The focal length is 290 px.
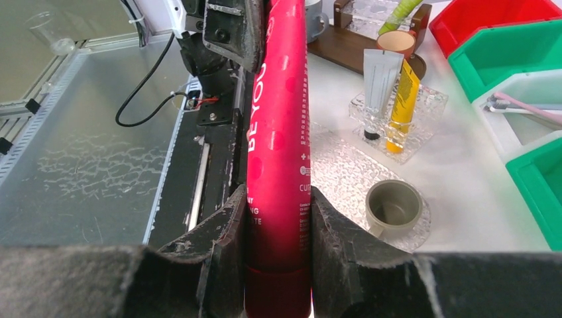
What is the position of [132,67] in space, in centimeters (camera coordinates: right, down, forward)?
(-38.9, -23.6, 73.3)

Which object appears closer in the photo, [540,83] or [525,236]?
[525,236]

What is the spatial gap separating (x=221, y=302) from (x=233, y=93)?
563 millimetres

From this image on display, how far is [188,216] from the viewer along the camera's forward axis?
0.440 metres

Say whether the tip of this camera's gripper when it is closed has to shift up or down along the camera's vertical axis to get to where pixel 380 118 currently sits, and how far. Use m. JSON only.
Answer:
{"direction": "up", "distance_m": 0.076}

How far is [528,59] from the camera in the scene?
0.520 m

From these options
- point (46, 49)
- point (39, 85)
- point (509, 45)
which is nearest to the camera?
point (509, 45)

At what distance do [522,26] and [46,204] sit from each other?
0.874m

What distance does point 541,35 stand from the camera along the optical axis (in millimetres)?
484

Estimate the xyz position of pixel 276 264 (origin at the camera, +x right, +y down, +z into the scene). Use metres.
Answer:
(-0.003, 0.039, 0.106)

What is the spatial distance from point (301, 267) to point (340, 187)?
335mm

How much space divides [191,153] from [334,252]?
48.2cm

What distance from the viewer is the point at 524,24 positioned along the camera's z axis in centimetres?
47.7

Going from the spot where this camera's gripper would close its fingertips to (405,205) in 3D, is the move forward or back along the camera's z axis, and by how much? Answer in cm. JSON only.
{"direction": "forward", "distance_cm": 22.5}

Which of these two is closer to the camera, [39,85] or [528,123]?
[528,123]

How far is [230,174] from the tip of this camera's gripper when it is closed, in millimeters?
341

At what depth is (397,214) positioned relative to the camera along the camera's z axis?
0.384 m

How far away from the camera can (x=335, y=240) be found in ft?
0.261

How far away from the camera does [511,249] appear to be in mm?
348

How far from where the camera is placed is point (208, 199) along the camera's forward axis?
0.457 meters

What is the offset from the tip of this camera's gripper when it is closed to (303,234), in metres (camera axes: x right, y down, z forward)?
(0.010, 0.012, -0.039)

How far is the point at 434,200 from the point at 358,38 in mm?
385

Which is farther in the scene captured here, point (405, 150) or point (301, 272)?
point (405, 150)

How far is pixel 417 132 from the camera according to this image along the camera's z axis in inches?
18.52

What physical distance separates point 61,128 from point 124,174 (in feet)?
0.816

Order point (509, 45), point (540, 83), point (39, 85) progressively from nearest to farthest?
point (540, 83) < point (509, 45) < point (39, 85)

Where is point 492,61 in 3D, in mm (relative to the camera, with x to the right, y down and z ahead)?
(388, -181, 523)
